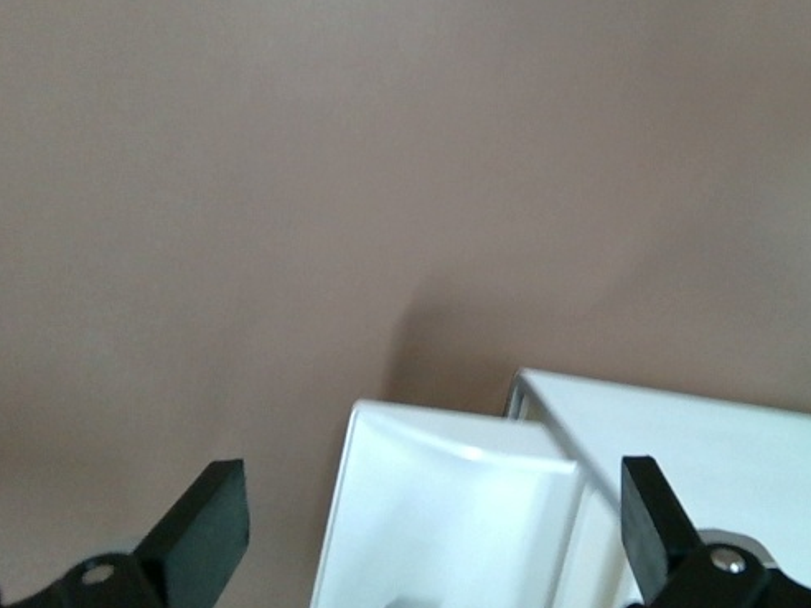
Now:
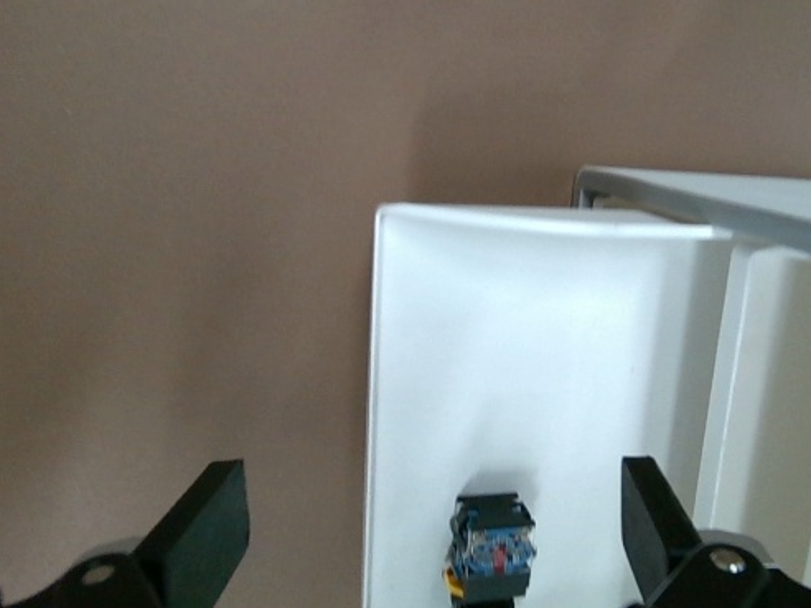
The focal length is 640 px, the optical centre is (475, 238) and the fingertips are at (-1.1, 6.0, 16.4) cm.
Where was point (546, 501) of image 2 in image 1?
out of view
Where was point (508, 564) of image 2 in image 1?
out of view
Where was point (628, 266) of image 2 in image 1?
[521, 480]
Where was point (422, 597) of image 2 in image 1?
out of view
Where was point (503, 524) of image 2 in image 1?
out of view
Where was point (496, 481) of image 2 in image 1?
[409, 607]
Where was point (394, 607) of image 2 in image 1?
out of view
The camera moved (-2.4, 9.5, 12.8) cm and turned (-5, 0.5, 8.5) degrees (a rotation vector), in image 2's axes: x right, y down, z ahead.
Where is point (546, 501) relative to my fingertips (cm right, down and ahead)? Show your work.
Match in image 1: out of view, so can't triangulate
Depth ≈ 33.5 cm
Right of the camera = (x - centre x) · depth / focal length = (546 - 475) · 33.5 / 640 = 3.7 cm
Down from the camera = (y - centre y) · depth / focal length = (501 - 238) · 33.5 / 640 = 13.8 cm
From the fingertips = (right, down, depth) - fingertips = (3.7, 13.8, 33.5) - (-1.1, 6.0, 16.4) = (4.8, 7.8, 17.1) cm
Between the fingers? no
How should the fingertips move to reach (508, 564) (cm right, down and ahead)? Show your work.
Match in image 1: out of view, so can't triangulate
Depth ≈ 29.9 cm
Right of the camera ≈ 1.6 cm
Down from the camera ≈ 15.4 cm
From the fingertips = (right, down, depth) - fingertips = (1.6, 15.4, 29.9) - (-1.1, 6.0, 16.4) = (2.7, 9.4, 13.5) cm
Between the fingers? no
